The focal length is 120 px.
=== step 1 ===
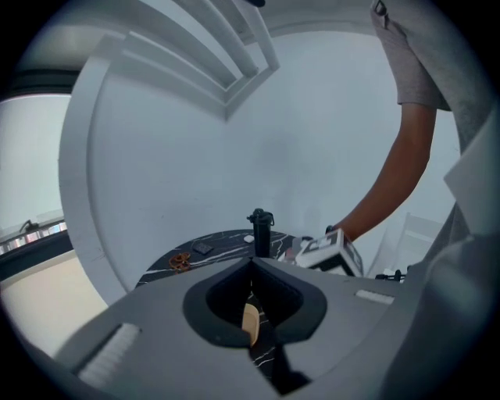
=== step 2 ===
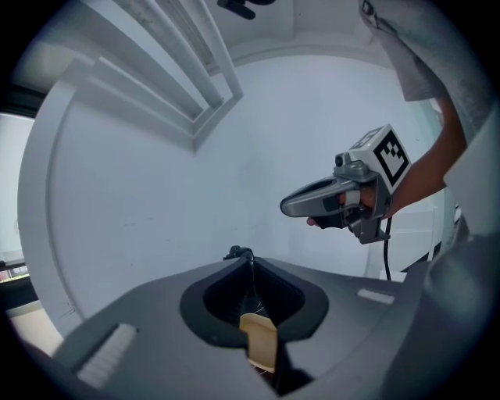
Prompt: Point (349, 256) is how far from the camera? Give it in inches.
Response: 26 inches.

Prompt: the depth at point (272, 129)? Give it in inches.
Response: 30 inches.

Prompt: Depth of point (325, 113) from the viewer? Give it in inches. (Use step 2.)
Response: 25 inches.

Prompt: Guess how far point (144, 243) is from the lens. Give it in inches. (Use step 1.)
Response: 17 inches.

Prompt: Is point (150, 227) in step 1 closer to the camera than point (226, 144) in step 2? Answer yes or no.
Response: Yes.

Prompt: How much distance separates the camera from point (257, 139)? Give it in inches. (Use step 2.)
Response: 31 inches.

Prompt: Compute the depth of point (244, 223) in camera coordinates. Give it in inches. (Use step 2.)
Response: 33 inches.

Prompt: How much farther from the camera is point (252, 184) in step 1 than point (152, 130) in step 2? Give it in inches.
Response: 15 inches.

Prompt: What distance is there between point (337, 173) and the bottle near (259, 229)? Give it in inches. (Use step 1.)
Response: 24 inches.

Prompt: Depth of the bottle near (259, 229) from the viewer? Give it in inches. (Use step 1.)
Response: 19 inches.

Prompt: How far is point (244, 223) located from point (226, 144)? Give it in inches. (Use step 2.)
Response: 24 inches.

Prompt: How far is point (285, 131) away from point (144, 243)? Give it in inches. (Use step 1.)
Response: 41 inches.

